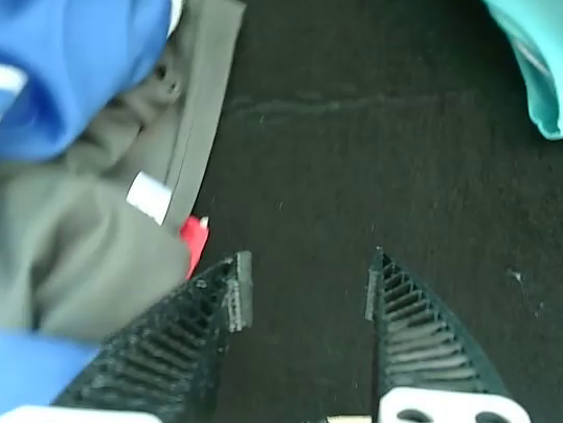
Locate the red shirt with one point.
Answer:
(193,247)

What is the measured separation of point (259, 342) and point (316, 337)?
3.3cm

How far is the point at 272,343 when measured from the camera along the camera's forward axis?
26.8cm

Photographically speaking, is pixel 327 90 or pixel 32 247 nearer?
pixel 32 247

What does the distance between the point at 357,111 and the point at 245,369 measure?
0.157 meters

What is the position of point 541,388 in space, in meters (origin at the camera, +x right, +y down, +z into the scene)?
(0.140, 0.096, 0.251)

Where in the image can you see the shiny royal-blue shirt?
(61, 44)

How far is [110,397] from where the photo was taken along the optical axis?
0.083 meters

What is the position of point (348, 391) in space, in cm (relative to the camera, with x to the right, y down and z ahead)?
(3.8, 10.1, 26.6)

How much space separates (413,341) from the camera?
3.76 inches

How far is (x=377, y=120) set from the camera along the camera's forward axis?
0.777ft

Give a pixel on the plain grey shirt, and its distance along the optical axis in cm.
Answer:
(71, 253), 17.2 cm

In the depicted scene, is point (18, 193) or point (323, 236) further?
point (323, 236)

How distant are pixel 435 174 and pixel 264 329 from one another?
0.126 meters

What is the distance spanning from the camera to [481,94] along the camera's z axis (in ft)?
0.748

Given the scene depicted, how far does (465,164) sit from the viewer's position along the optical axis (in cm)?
23.5

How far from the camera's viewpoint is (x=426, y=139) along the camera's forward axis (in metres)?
0.235

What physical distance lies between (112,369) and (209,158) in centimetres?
17.3

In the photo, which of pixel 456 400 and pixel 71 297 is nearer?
pixel 456 400

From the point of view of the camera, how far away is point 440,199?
24.0 cm
